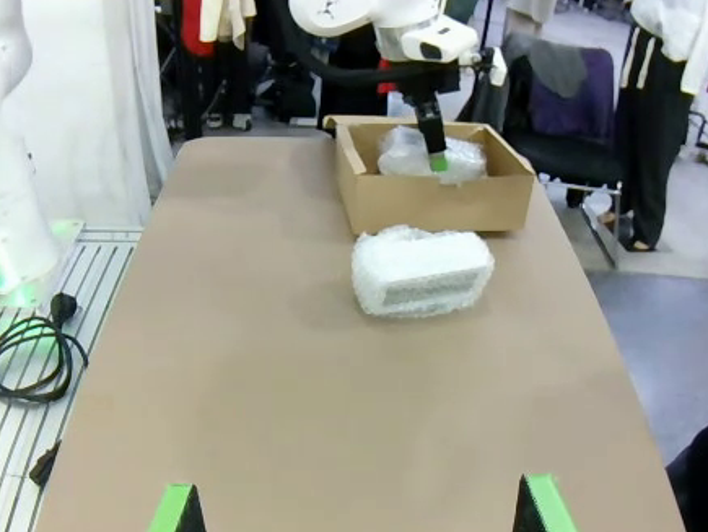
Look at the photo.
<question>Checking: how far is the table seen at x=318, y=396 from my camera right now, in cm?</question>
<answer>In this image, the depth of the table seen at x=318, y=396 is roughly 57 cm.</answer>
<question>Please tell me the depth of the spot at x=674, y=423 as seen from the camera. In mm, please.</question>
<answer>In camera coordinates, the spot at x=674, y=423 has a depth of 1690 mm.</answer>
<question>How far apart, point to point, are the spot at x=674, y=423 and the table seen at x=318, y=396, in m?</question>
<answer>The spot at x=674, y=423 and the table seen at x=318, y=396 sit about 1.60 m from each other.</answer>
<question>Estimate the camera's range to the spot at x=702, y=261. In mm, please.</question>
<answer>The spot at x=702, y=261 sits 2438 mm from the camera.</answer>
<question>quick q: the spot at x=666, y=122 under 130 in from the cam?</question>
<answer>Yes.</answer>
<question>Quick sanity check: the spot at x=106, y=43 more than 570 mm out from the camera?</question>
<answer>Yes.</answer>
